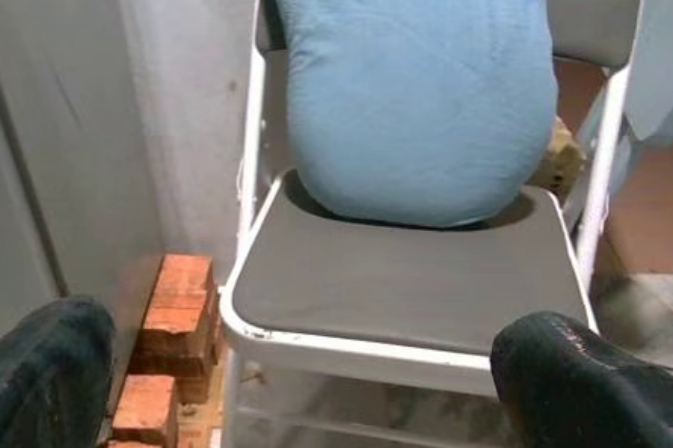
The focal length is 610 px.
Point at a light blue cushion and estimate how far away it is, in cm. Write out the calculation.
Position in the image: (423, 82)
Opposite edges: (288, 85), (556, 85)
Span in the image = 556 - 288 = 268 px
True span ≈ 29.9 cm
Depth = focal length · true span / span in the image = 610 · 29.9 / 268 = 68.1 cm
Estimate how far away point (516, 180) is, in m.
0.710
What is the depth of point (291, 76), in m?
0.733
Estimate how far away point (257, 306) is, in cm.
65.7
